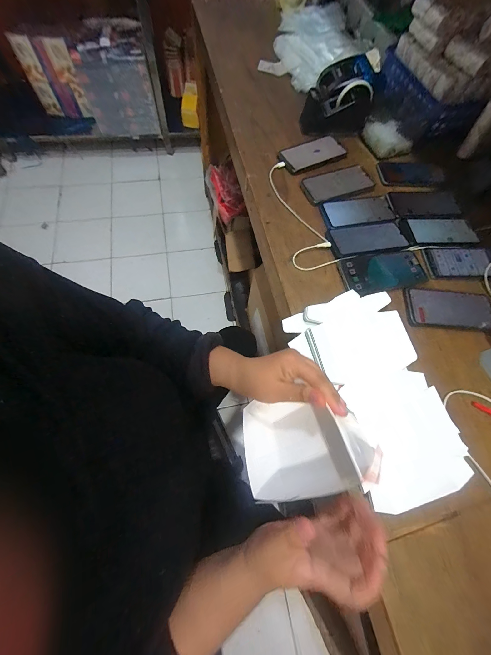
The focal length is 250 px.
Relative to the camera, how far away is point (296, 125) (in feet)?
2.20

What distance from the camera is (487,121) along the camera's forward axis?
0.58 meters

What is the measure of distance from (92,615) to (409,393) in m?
0.50

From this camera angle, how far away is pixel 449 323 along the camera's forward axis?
0.47 metres

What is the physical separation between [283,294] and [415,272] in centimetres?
27.0

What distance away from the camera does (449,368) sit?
1.432 ft

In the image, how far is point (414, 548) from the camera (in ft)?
1.08

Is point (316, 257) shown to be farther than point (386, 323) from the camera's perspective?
Yes

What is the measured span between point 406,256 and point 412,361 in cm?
22.5

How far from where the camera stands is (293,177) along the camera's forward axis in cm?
60.2

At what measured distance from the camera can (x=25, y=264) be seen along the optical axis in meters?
0.22

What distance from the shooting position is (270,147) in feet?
2.02

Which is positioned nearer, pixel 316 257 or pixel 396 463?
pixel 396 463

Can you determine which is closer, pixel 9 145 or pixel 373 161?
pixel 373 161

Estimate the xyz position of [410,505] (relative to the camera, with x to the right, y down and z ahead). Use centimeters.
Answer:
(23.0, 24.8, 34.5)

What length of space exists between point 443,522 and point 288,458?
25.6cm

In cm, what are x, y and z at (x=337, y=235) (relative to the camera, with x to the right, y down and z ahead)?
(19.5, -19.4, 52.4)

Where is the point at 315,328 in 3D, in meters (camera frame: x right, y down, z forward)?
(0.124, 0.002, 0.435)

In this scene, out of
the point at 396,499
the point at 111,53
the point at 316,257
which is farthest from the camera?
the point at 111,53

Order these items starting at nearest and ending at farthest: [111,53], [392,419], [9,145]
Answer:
[392,419], [111,53], [9,145]

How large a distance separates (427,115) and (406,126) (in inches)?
2.16

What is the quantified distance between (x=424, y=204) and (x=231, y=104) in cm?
56.5

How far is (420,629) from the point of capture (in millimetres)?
293
